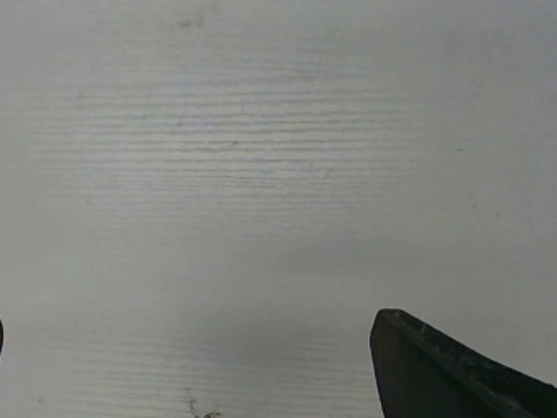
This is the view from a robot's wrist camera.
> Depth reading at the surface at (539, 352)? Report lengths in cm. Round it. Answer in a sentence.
The surface at (539, 352) has a depth from the camera of 31 cm.
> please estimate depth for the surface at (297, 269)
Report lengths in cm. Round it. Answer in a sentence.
The camera sees the surface at (297, 269) at a depth of 30 cm.
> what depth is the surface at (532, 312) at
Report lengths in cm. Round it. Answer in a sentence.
The camera is separated from the surface at (532, 312) by 31 cm.
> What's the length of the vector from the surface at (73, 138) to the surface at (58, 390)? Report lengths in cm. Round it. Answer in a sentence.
Measured in 3D, the distance from the surface at (73, 138) to the surface at (58, 390) is 12 cm.
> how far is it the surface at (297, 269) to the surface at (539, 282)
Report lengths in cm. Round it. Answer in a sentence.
The distance of the surface at (297, 269) from the surface at (539, 282) is about 11 cm.
